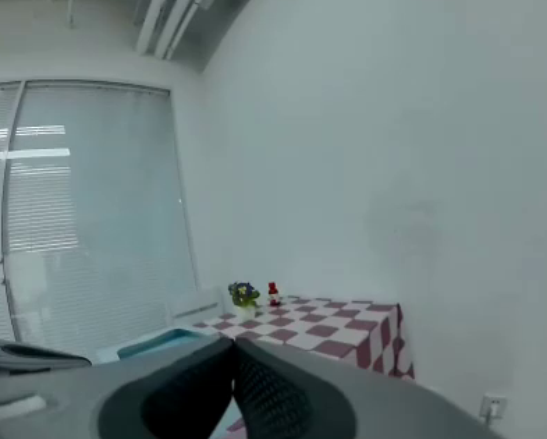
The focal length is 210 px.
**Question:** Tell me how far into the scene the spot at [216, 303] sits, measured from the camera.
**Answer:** 1187 mm.

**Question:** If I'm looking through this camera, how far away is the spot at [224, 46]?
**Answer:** 1277 mm.

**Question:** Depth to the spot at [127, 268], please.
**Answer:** 936 mm.

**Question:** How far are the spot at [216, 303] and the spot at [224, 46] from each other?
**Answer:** 1782 mm.

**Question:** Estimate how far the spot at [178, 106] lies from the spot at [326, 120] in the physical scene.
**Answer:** 1126 mm.

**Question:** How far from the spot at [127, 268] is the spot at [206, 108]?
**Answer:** 1270 mm.

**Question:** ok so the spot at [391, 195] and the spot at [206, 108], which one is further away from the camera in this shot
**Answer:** The spot at [206, 108].

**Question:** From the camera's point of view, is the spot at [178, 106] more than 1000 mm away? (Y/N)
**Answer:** Y.

